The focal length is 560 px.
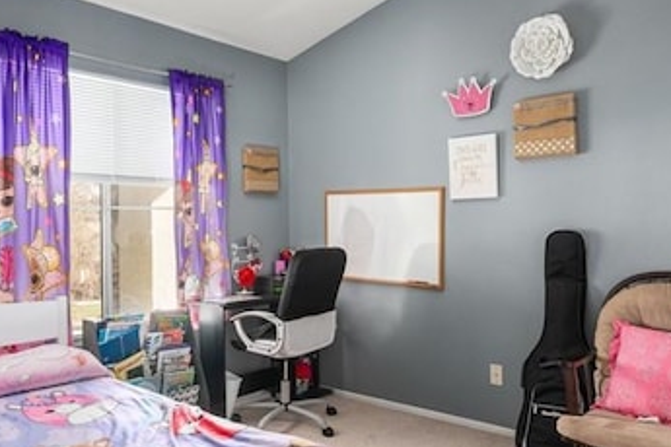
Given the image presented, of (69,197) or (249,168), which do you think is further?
(249,168)

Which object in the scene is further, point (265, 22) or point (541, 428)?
point (265, 22)

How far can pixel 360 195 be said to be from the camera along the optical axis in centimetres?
401

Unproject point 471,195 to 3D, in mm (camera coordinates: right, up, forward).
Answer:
(818, 174, 3505)

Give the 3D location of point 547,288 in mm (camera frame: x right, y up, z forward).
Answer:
(1129, -350, 3124)

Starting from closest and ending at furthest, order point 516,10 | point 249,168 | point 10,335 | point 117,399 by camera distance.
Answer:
point 117,399, point 10,335, point 516,10, point 249,168

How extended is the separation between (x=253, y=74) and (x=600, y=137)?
239 centimetres

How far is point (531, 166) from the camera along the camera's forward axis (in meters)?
3.31

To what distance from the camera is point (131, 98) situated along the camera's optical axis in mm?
3440

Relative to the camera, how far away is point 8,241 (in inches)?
108

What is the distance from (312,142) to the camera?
429 cm

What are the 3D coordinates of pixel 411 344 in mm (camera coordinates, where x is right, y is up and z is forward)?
(491, -808, 3793)

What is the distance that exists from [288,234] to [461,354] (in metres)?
1.63

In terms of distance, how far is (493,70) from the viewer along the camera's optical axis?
3430 millimetres

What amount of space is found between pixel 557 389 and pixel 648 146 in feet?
4.35

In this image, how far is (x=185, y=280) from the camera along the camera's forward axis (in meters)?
3.59

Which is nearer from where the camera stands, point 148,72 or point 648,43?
point 648,43

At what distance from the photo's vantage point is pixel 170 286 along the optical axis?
12.0ft

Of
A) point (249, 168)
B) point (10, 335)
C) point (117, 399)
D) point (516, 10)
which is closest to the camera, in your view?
point (117, 399)

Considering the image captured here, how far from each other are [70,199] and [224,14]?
1558 mm

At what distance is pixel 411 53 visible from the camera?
3.76 metres

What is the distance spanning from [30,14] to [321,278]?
2.19m

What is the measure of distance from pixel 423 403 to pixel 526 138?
5.91 feet
